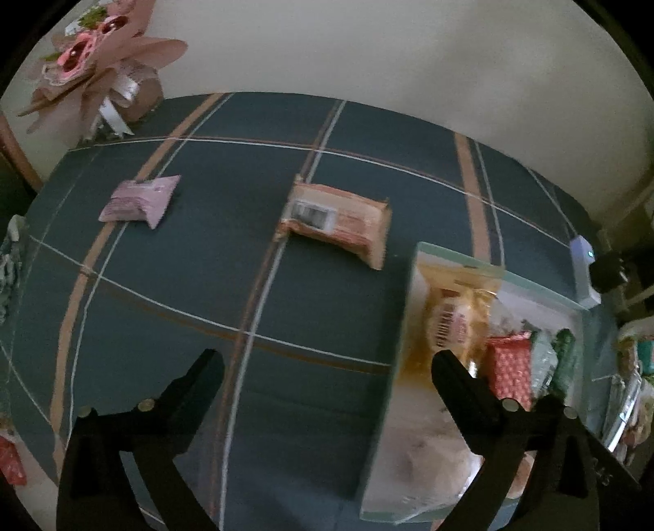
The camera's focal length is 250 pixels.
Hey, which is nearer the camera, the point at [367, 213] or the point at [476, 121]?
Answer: point at [367, 213]
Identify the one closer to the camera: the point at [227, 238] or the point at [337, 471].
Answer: point at [337, 471]
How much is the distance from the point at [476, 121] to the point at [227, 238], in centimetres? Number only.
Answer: 43
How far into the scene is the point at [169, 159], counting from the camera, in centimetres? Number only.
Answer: 27
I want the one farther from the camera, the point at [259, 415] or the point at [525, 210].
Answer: point at [525, 210]
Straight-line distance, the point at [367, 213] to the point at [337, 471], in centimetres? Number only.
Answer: 21
